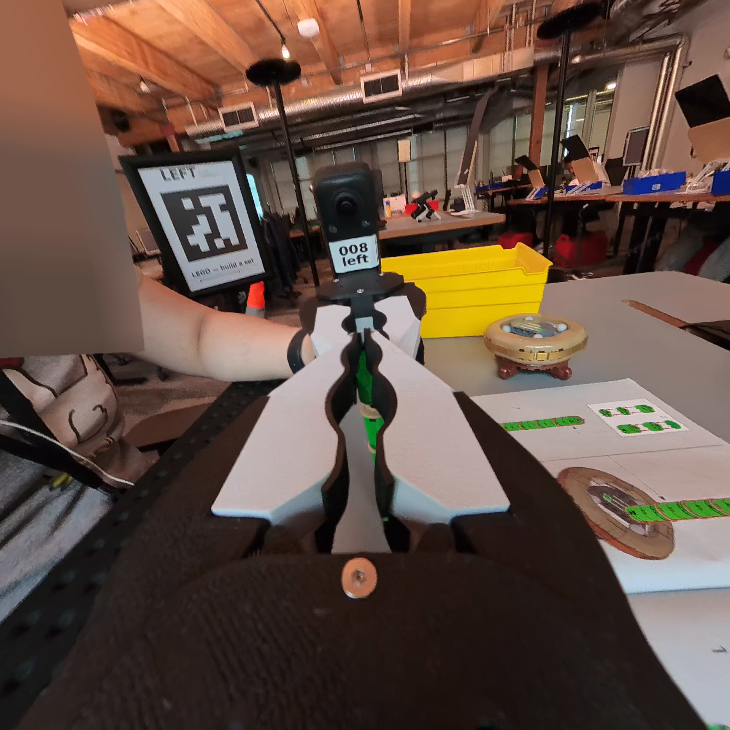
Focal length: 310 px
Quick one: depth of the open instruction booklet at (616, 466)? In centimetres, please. 22.8 cm.
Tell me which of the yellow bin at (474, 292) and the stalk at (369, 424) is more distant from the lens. The yellow bin.
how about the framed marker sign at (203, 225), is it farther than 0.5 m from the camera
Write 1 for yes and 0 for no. 1
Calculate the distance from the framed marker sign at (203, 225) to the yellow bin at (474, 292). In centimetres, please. 66.8 cm.
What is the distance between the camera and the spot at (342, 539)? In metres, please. 0.211 m.
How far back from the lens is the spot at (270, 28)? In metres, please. 4.204 m.
